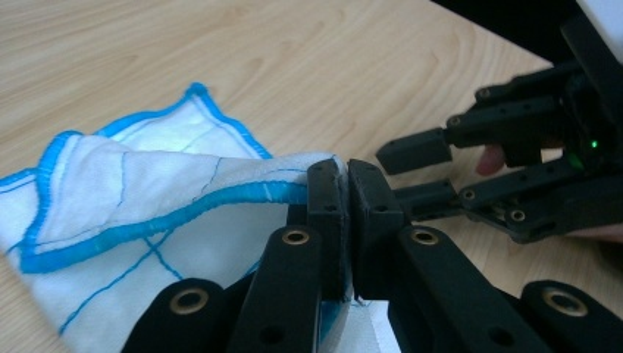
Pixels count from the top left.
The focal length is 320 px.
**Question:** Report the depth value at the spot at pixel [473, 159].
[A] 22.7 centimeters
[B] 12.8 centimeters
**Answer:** A

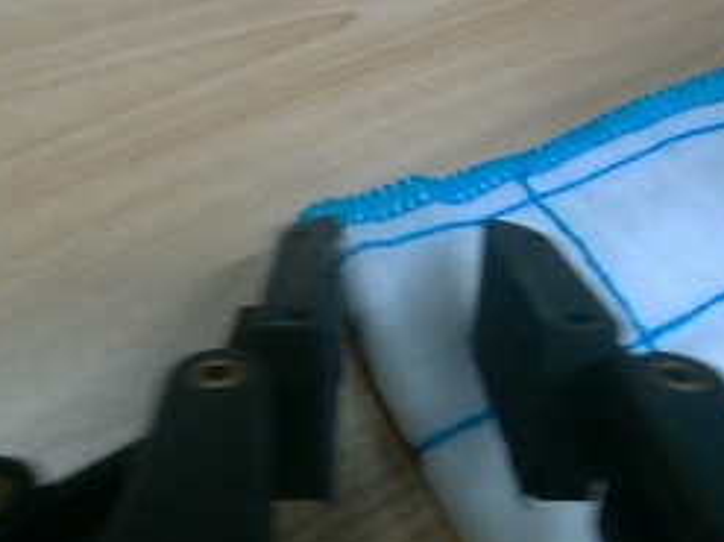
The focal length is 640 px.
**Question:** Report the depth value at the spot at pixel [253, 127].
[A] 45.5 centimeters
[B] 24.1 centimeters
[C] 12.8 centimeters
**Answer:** C

